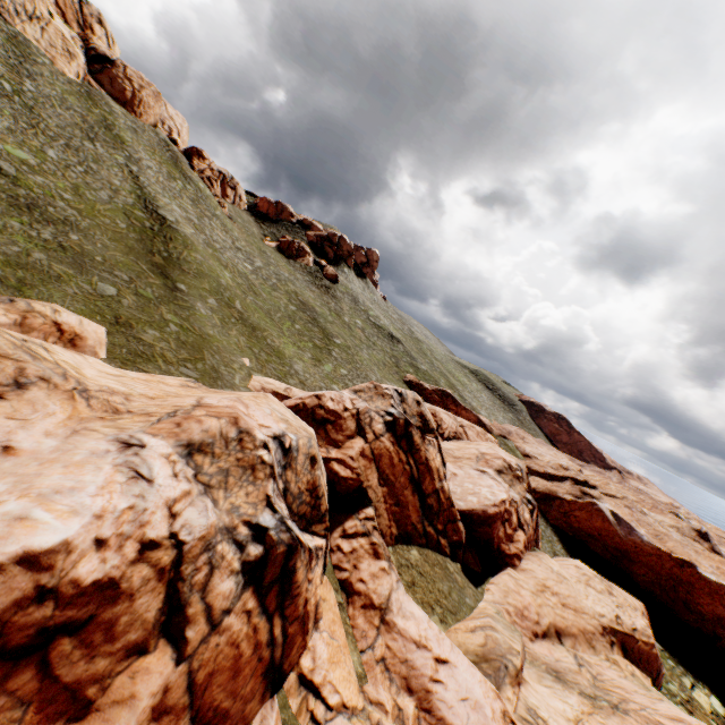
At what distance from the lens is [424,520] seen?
2575 centimetres

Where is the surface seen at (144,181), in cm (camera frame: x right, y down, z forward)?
(-2314, -1917, 3847)

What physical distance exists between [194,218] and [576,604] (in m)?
53.2

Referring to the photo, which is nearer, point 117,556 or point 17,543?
point 17,543

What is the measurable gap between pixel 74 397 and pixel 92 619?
8880 mm

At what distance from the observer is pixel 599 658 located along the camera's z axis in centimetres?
2512

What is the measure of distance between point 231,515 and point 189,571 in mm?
2045

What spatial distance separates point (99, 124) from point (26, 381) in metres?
41.7

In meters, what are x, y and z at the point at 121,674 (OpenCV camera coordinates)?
(-5.51, 7.15, 8.30)

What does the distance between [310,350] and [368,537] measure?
2325 centimetres

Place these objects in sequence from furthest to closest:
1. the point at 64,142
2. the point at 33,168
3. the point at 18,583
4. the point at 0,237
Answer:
1. the point at 64,142
2. the point at 33,168
3. the point at 0,237
4. the point at 18,583

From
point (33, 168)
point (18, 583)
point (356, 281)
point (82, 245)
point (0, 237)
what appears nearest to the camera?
point (18, 583)

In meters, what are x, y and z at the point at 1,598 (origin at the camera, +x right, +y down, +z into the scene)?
(-6.52, 4.27, 6.55)

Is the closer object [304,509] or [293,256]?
[304,509]

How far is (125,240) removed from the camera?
2948 centimetres

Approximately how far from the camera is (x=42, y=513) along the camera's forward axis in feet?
25.5

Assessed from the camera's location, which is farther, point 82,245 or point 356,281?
point 356,281

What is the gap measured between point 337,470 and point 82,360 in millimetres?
14571

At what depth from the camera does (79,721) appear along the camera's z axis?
7.56 m

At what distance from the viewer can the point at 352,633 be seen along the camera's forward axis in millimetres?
16984

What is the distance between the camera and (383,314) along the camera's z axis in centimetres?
7600

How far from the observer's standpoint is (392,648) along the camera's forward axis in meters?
16.7

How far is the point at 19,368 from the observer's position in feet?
43.3
